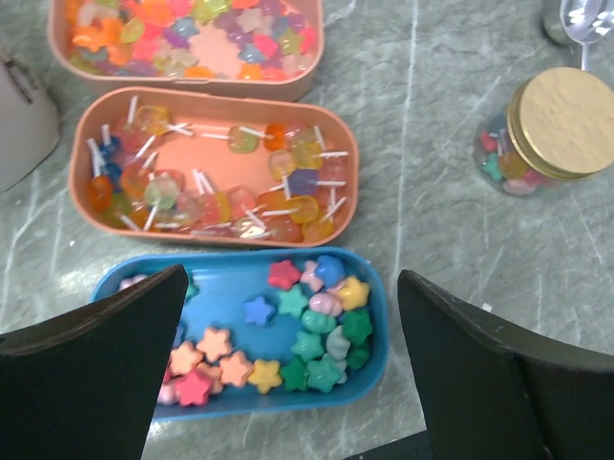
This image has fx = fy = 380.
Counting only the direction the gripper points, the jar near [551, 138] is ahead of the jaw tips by fourteen centimetres.
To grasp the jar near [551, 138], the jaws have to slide right.
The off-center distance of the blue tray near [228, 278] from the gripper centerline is five centimetres left.
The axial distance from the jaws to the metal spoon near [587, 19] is twenty-eight centimetres.
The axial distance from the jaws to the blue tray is seven centimetres.
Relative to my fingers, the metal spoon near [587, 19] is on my right.
